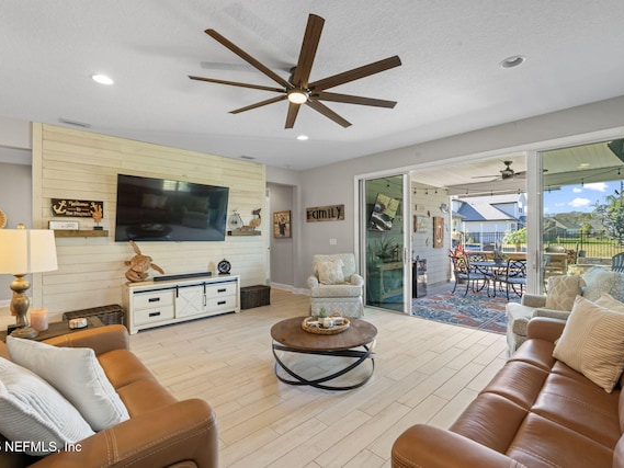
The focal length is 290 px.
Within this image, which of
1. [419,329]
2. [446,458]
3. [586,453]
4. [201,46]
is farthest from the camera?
[419,329]

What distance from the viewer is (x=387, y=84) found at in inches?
108

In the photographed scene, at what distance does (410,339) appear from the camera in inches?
144

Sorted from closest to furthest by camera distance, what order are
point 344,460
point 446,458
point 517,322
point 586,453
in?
point 446,458 < point 586,453 < point 344,460 < point 517,322

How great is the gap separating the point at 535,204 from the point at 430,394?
267 cm

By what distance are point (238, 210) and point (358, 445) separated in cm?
438

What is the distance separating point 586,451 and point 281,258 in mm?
6133

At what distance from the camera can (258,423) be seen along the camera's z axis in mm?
2058

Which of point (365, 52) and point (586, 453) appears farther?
point (365, 52)

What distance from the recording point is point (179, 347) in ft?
11.3

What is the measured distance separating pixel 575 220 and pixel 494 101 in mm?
1705

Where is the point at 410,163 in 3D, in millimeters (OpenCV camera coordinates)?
(1574, -1121, 4703)

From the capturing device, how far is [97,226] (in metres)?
4.04

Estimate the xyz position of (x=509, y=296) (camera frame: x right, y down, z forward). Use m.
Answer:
(4.05, 1.28, 6.06)

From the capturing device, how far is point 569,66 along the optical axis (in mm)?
2464

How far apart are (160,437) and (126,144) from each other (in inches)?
174

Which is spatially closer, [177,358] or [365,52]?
[365,52]

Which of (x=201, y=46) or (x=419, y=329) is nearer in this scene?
(x=201, y=46)

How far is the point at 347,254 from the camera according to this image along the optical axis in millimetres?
5201

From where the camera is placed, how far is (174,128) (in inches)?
152

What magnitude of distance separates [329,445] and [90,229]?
4.03 metres

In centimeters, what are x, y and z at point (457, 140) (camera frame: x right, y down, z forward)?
(207, -132, 418)

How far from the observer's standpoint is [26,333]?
2.02m
